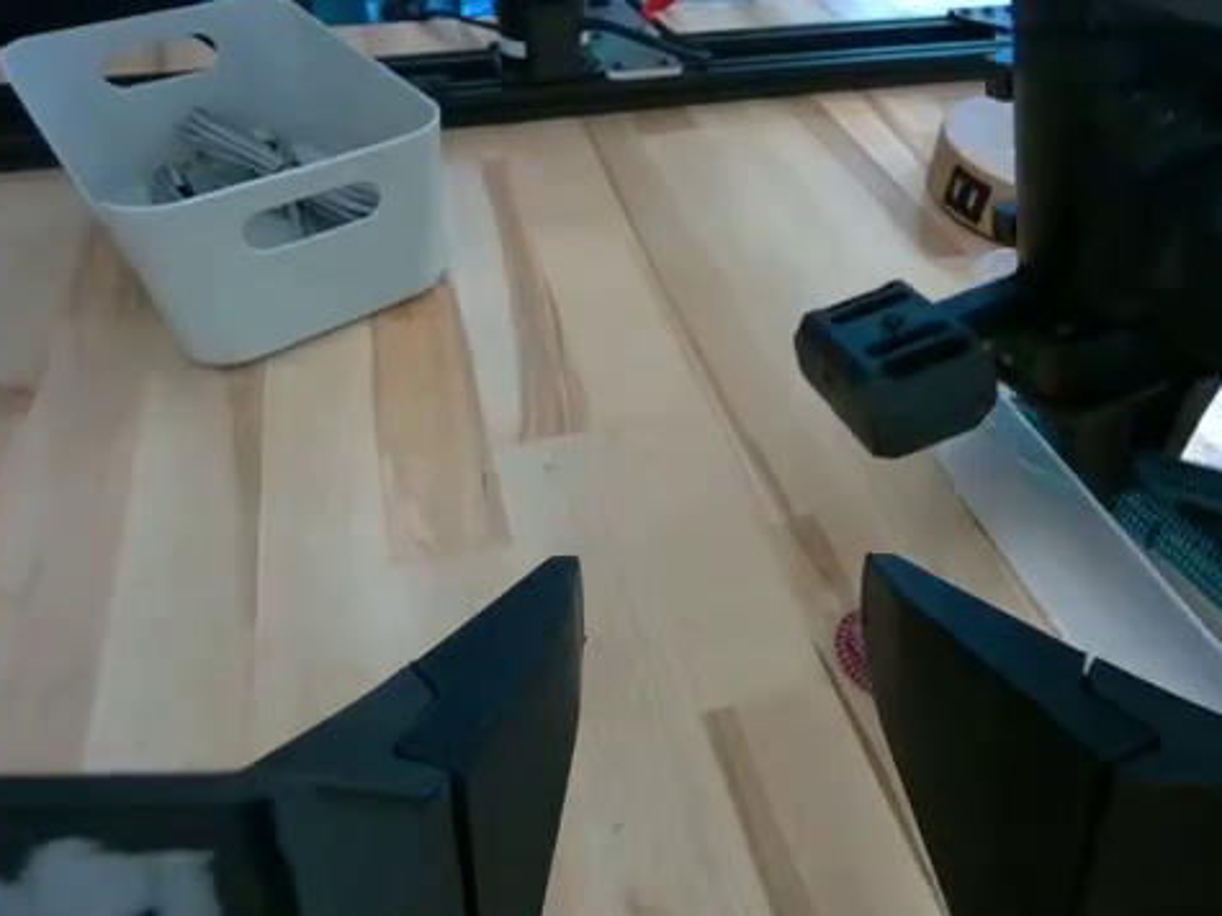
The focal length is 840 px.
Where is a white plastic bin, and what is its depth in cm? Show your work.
Position in the image: (245, 297)
Opposite edges: (100, 214), (416, 90)
Size in the image = √((416 - 100)² + (214 - 90)²) = 339 px
Physical size ≈ 14.2 cm
Distance = focal length × physical size / size in the image = 840 × 14.2 / 339 = 35.2 cm
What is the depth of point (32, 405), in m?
0.341
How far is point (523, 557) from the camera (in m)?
0.299
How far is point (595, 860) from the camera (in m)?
0.229
